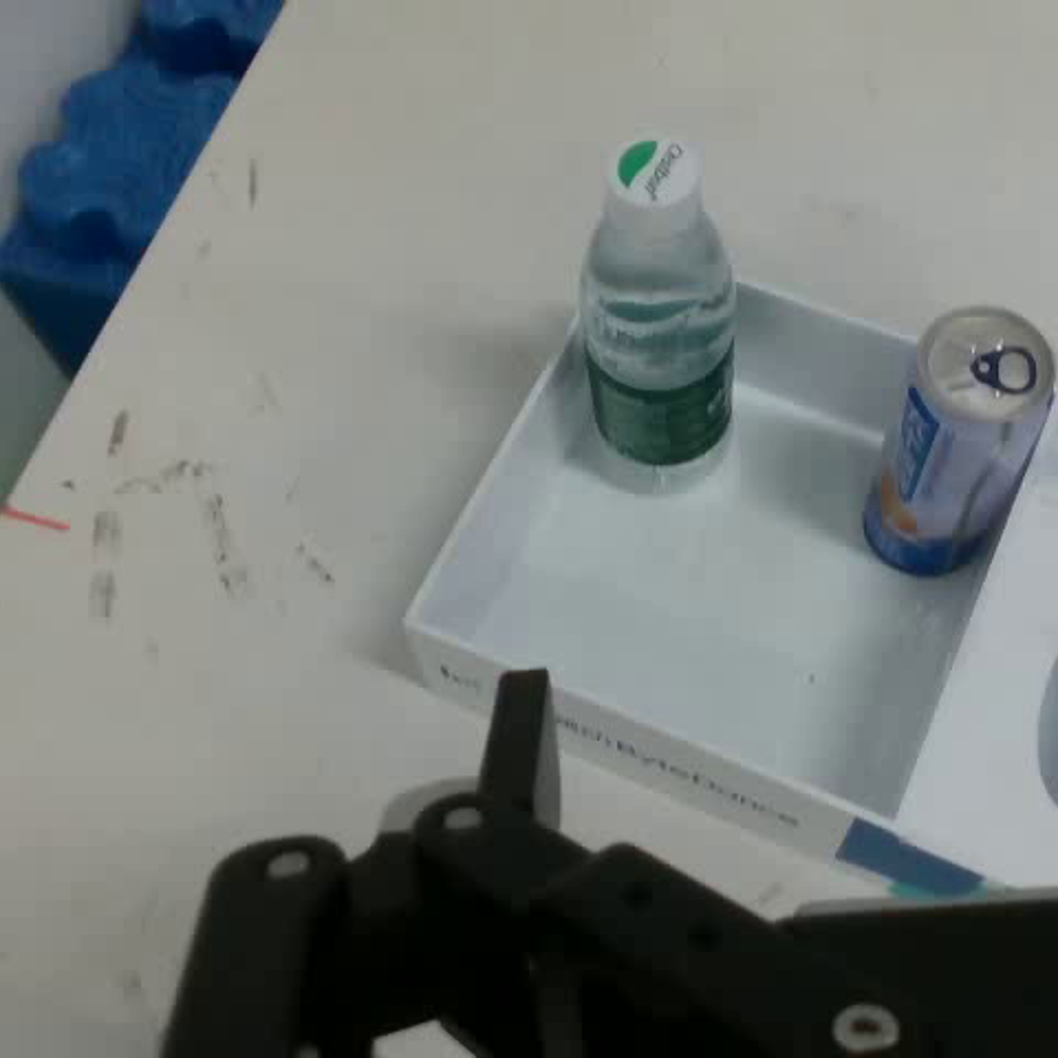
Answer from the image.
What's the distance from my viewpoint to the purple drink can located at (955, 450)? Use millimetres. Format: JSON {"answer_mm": 480}
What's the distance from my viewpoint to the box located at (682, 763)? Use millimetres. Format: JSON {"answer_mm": 500}
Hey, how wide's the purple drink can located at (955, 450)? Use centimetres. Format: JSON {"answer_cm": 5}
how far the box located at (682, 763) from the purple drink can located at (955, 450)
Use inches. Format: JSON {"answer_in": 6}
